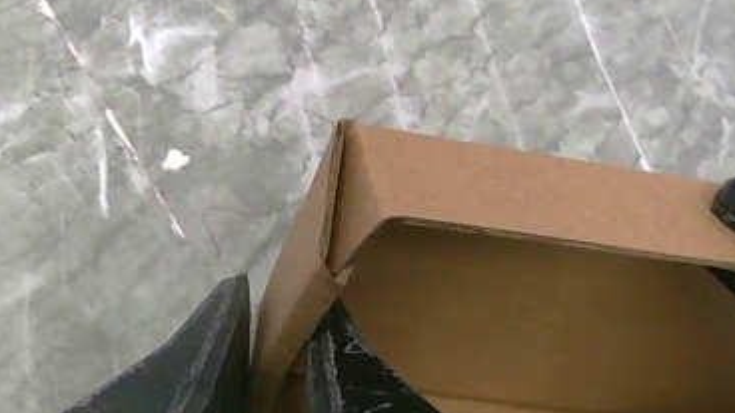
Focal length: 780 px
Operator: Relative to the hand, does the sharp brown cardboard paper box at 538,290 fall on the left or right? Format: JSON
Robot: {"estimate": "right"}
